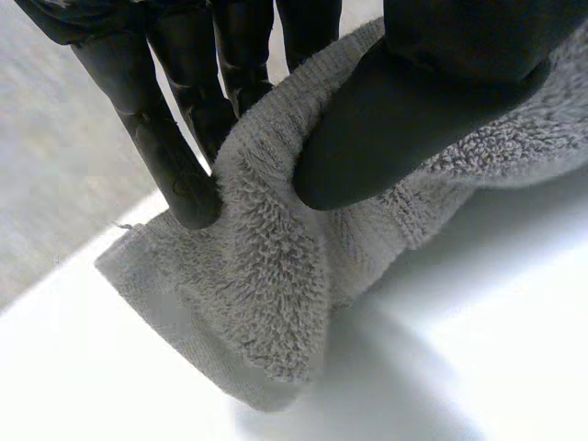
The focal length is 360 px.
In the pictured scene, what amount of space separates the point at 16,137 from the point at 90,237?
0.547 feet

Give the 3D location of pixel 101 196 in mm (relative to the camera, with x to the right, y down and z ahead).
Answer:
(-294, -42, 545)

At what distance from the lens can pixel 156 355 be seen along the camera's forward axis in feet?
1.11

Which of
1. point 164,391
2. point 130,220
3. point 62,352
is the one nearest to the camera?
point 164,391

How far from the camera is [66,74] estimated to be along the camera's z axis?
18.90 inches

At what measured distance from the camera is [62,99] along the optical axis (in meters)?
0.49

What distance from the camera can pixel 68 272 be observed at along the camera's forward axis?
0.52 metres

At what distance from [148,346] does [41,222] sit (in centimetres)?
30.4

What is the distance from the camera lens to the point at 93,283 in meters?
0.47

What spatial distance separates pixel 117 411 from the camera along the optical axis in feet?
1.03

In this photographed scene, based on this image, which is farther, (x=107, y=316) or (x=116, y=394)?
(x=107, y=316)

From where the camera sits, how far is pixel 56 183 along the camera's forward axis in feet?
1.68

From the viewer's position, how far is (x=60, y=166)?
0.51 metres

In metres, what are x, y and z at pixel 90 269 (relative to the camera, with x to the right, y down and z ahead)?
(-0.285, 0.064, 0.500)

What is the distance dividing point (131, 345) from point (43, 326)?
17.6cm

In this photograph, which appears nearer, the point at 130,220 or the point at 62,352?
the point at 62,352

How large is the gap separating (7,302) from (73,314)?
169 mm
